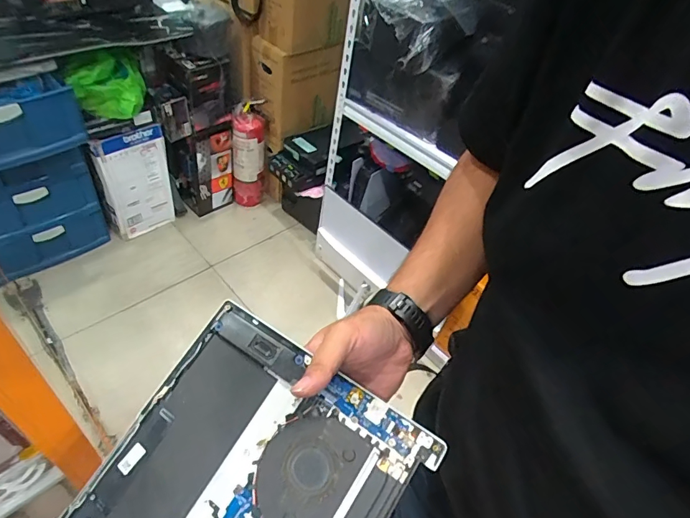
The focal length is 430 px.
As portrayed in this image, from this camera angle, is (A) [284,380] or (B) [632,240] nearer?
(B) [632,240]

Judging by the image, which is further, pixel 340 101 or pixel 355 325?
pixel 340 101

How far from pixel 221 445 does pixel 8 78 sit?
1.349 metres

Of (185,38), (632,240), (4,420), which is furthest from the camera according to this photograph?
(185,38)

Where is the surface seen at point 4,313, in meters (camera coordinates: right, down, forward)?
(-1.156, 0.186, 1.367)

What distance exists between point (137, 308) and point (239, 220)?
24.50 inches

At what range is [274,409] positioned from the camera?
0.341 metres

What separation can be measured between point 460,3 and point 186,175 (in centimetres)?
120.7

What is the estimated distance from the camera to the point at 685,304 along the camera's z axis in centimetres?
20.4

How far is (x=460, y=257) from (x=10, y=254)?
1.646 meters

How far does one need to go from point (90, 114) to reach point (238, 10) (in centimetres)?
66.7

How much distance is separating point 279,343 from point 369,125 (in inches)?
42.28

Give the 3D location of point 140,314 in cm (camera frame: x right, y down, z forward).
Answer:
(-74.0, 20.2, 150.0)

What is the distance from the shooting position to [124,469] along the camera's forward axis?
1.073 ft

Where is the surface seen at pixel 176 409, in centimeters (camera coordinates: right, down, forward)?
(-14.0, 12.4, 34.6)

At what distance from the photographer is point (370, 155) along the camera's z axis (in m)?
1.588

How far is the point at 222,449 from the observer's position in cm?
33.6

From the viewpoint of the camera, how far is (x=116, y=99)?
4.434 feet

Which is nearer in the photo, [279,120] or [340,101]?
[340,101]

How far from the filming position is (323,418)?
33.4 centimetres

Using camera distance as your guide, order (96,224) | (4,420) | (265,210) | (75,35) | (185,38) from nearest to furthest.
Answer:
(4,420)
(75,35)
(185,38)
(96,224)
(265,210)

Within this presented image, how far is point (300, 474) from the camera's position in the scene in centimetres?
31.8

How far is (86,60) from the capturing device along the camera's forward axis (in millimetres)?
1261
